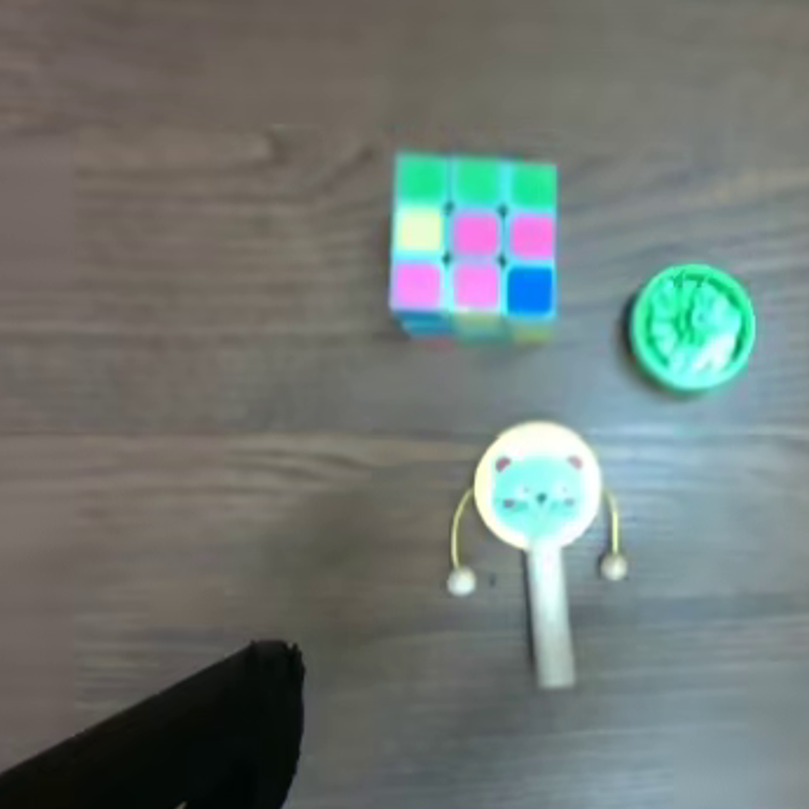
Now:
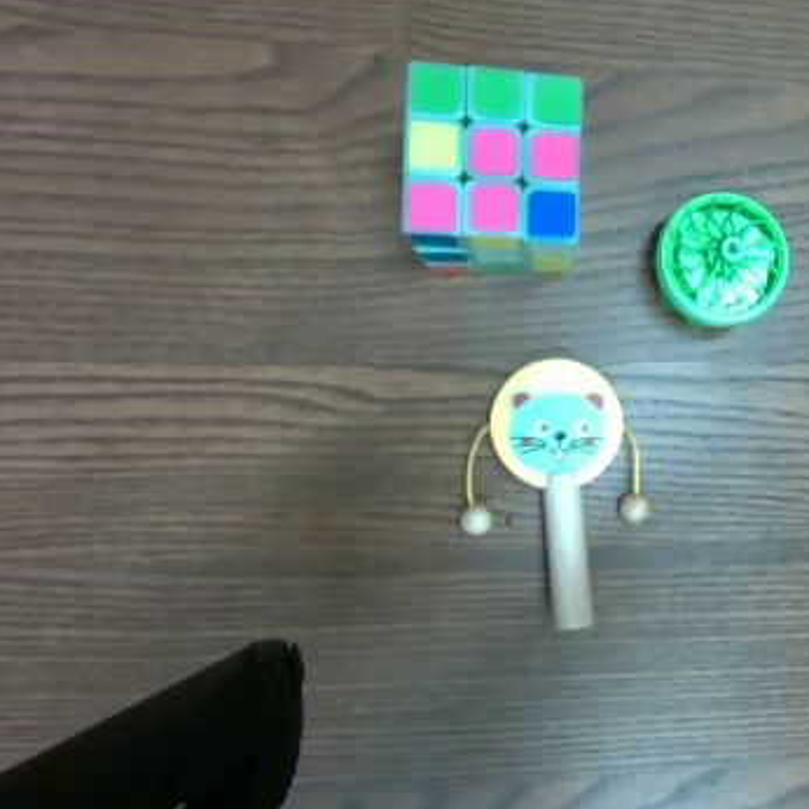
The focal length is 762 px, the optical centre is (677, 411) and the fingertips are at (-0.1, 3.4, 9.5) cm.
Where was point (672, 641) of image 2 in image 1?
[653, 696]
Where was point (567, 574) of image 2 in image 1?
[549, 632]
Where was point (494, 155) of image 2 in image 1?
[476, 238]
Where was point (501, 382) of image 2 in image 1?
[484, 447]
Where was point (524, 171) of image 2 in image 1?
[504, 252]
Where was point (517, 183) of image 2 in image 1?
[497, 262]
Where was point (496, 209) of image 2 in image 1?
[478, 287]
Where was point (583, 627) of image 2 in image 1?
[565, 684]
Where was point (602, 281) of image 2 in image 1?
[579, 350]
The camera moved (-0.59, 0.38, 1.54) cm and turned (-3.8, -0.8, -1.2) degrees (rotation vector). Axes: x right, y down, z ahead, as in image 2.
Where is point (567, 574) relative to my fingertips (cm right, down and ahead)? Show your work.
Match in image 1: (549, 632)
Lens distortion: small
Corrected for the turn = (549, 632) rotated by (3.8, 0.8, 1.2) degrees = (558, 575)
Parallax in x = 558 - 567 = -9 px, too small to triangulate
Depth ≈ 28.6 cm
Right of the camera = (x - centre x) × depth / focal length = (567 - 677) × 28.6 / 762 = -4.1 cm
Down from the camera = (y - centre y) × depth / focal length = (574 - 411) × 28.6 / 762 = 6.1 cm
Offset = (right, down, depth) - fingertips = (-4.1, 6.1, 28.6) - (-0.1, 3.4, 9.5) = (-4.0, 2.7, 19.1) cm
Between the fingers? no
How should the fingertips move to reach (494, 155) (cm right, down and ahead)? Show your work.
Match in image 1: (476, 238)
Lens distortion: small
Corrected for the turn = (476, 238) rotated by (3.8, 0.8, 1.2) degrees = (488, 181)
Parallax in y = 181 - 155 = 26 px
Pixels from centre = 181 - 411 = -230 px
Depth = (focal length × move down - pixels from centre × move ahead) / parallax = (762 × 0.38 - (-230) × 1.54) / 26 = (289.56 - (-354.2)) / 26 = 643.76 / 26 = 24.8 cm
Right of the camera = (x - centre x) × depth / focal length = (494 - 677) × 24.8 / 762 = -6.0 cm
Down from the camera = (y - centre y) × depth / focal length = (155 - 411) × 24.8 / 762 = -8.3 cm
Offset = (right, down, depth) - fingertips = (-6.0, -8.3, 24.8) - (-0.1, 3.4, 9.5) = (-5.9, -11.7, 15.3) cm
Between the fingers? no
